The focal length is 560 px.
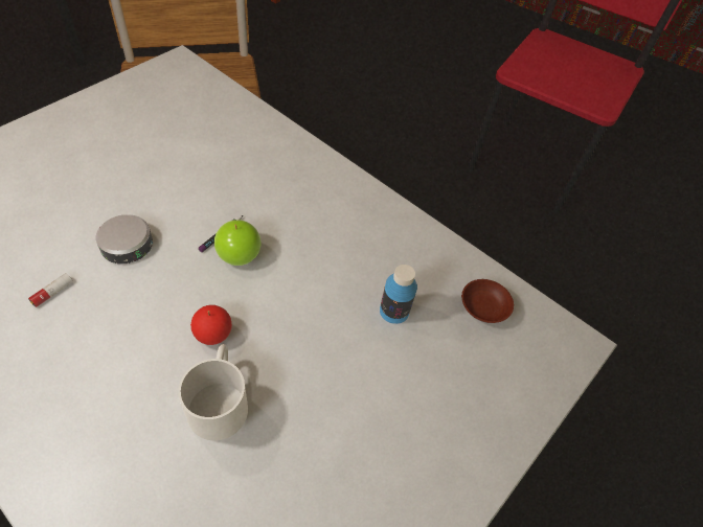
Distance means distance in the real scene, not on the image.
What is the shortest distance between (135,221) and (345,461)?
516 millimetres

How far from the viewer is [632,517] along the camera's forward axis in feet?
5.14

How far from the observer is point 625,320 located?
1968 mm

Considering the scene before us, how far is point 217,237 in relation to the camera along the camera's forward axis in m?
0.89

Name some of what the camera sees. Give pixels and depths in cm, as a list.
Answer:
- bowl (488, 300): 93.0 cm
- can (125, 238): 90.0 cm
- battery (50, 290): 85.1 cm
- bottle (399, 295): 83.1 cm

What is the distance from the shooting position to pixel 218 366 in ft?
2.48

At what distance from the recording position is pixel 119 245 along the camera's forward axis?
89.2 cm

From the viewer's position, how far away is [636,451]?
168.3 centimetres

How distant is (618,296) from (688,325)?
0.798 feet

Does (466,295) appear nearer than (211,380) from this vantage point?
No

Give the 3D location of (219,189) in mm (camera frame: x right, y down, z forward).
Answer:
(-246, -137, 1032)

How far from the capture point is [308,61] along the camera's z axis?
2740 mm

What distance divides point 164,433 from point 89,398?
0.12 metres

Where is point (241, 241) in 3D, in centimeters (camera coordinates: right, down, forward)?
(-17.5, -3.6, 88.2)

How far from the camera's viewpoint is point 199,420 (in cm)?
70.0

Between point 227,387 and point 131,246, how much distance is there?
0.943 ft

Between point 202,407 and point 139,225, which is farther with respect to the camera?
point 139,225

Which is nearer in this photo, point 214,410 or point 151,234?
point 214,410
